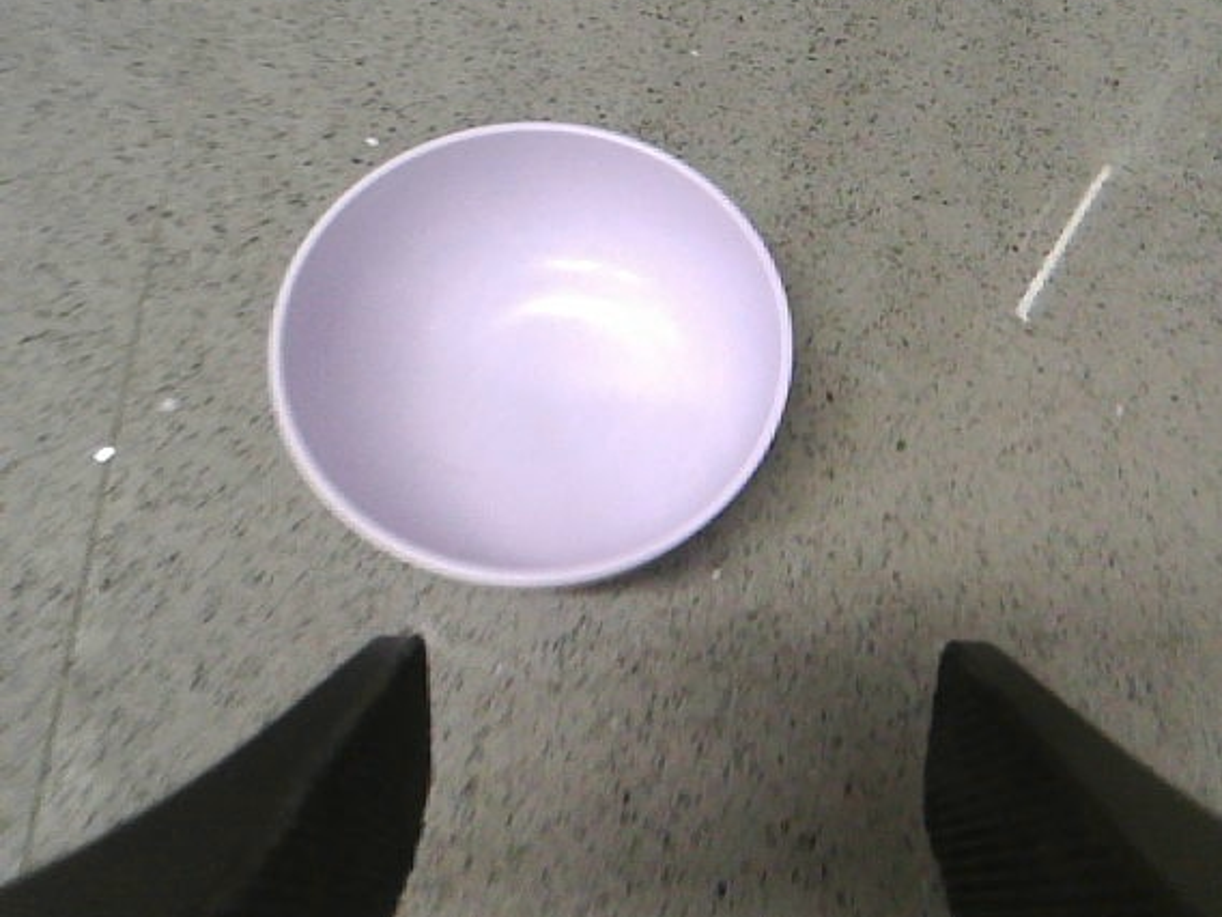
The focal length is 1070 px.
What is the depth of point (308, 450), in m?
0.261
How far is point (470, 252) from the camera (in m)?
0.316
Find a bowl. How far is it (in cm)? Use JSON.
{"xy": [532, 345], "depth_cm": 32.4}
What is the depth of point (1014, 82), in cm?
40.2
